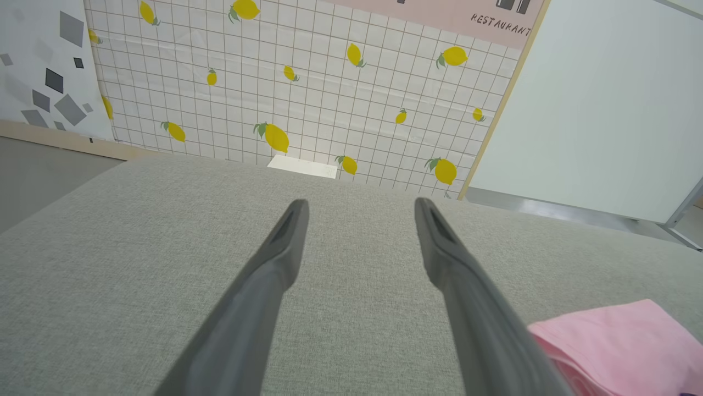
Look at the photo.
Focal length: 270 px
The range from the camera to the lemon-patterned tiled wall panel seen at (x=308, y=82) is 0.801 metres.
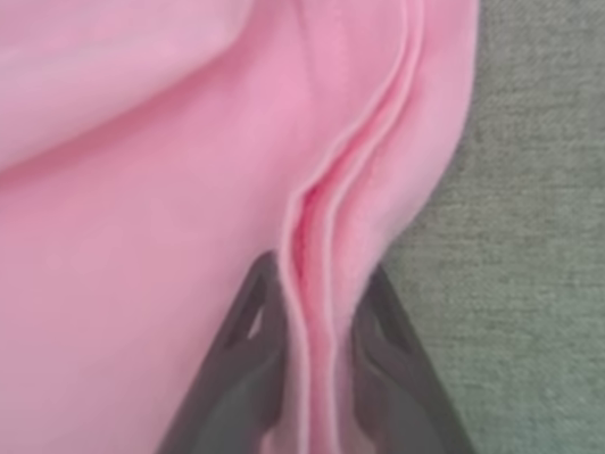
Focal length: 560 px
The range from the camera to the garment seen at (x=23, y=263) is 0.119 metres.
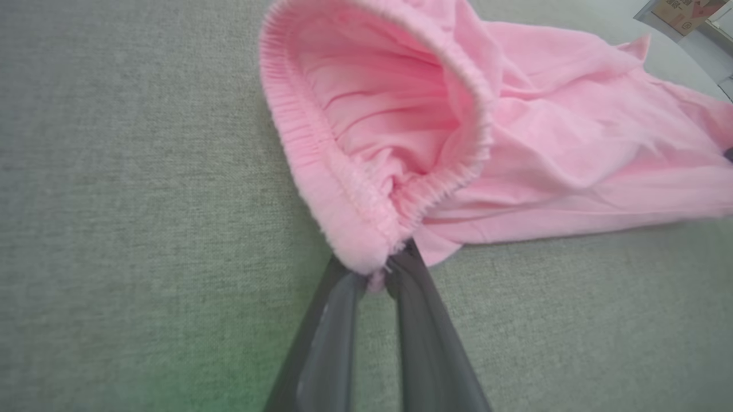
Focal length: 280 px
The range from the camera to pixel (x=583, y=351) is 0.125 metres.
